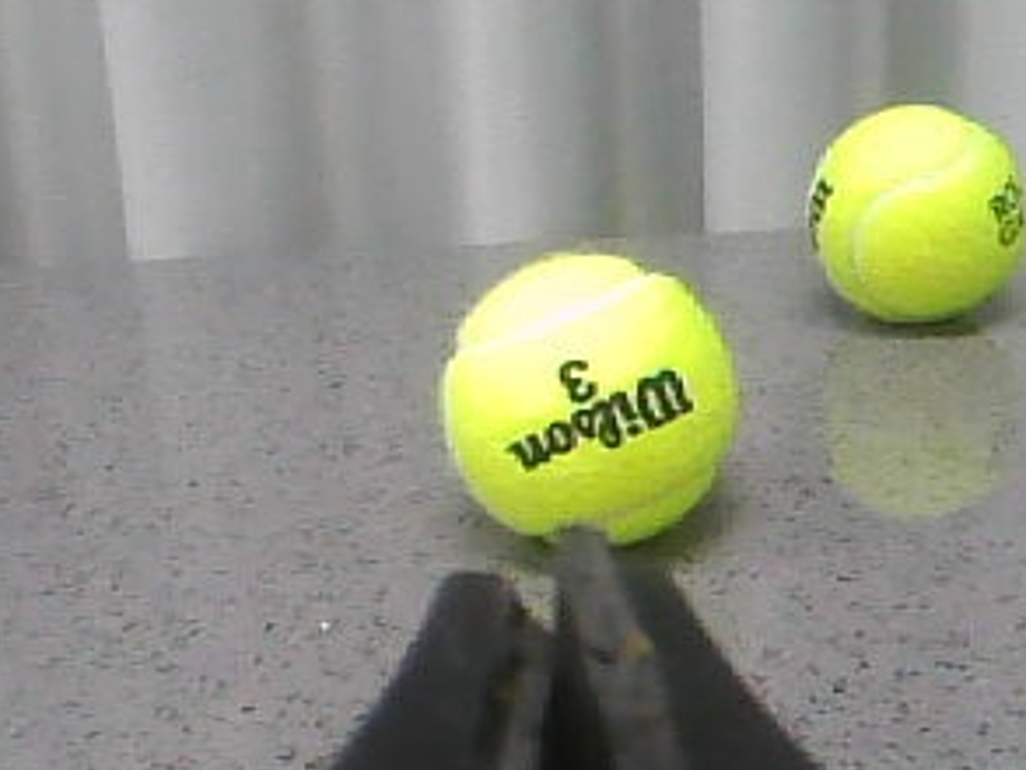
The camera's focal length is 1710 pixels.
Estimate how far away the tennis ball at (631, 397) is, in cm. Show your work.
Actual span ≈ 6.8 cm
Opposite edges: (442, 397), (740, 397)
Span in the image = 740 − 442 = 298 px
Distance from the camera = focal length × actual span / span in the image = 1710 × 6.8 / 298 = 39.0 cm
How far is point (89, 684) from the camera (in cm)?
35.7
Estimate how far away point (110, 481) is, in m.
0.463
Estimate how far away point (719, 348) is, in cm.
39.4
